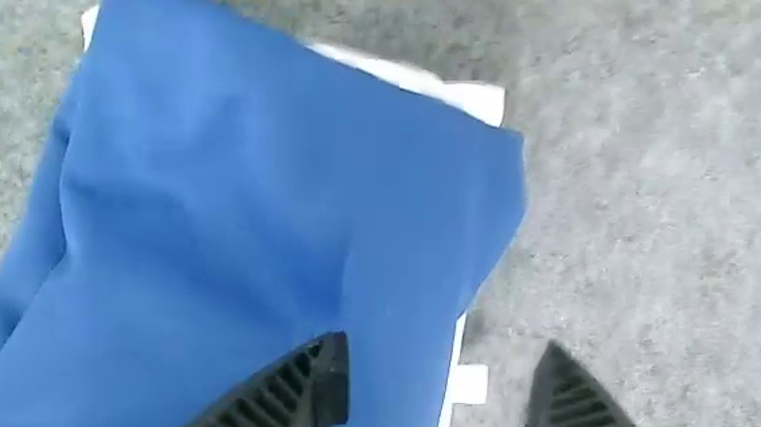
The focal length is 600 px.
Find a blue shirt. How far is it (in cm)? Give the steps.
Location: (245, 239)
Edges: (20, 225), (448, 361)
Apparent span = sqrt((448 - 20)**2 + (361 - 225)**2) = 449 px
True span ~ 14.9 cm
Distance from the camera = focal length * true span / apparent span = 600 * 14.9 / 449 = 19.9 cm
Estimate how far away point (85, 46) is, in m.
0.20
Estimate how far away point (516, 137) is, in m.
0.22
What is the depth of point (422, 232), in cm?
21.0
